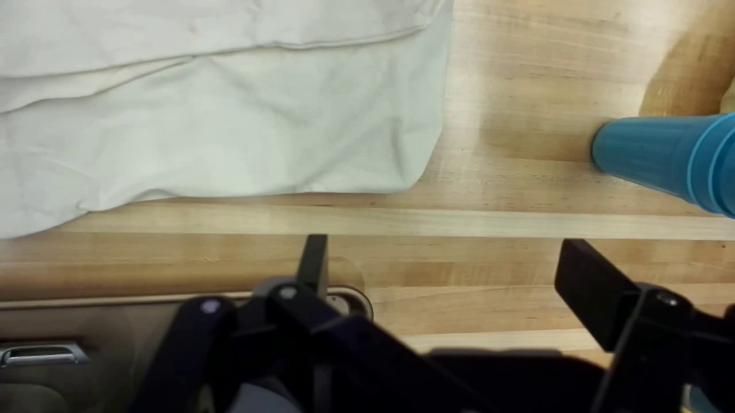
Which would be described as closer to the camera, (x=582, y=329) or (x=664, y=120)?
(x=664, y=120)

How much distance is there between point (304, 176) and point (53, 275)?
22.1 cm

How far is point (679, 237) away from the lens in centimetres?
46.5

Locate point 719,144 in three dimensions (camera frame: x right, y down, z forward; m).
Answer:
(0.242, -0.043, 0.290)

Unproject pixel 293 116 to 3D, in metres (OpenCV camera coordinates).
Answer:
(-0.059, -0.072, 0.338)

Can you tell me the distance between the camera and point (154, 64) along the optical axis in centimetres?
31.4

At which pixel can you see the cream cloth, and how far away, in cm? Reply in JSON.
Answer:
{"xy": [229, 131], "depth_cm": 33.6}

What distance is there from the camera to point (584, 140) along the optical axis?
0.411m

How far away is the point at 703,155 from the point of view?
29.8 cm

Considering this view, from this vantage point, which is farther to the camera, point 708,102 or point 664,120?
point 708,102

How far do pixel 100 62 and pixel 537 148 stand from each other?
0.373 meters

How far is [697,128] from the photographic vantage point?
1.016 feet

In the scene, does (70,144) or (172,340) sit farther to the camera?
(70,144)

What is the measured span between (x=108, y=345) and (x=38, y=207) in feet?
0.421

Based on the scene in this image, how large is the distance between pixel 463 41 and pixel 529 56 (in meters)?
0.065

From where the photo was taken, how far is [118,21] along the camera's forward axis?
0.992ft

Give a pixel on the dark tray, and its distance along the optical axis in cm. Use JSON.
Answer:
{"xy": [104, 327], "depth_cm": 35.9}

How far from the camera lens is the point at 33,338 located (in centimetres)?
34.7

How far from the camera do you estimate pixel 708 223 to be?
0.468m
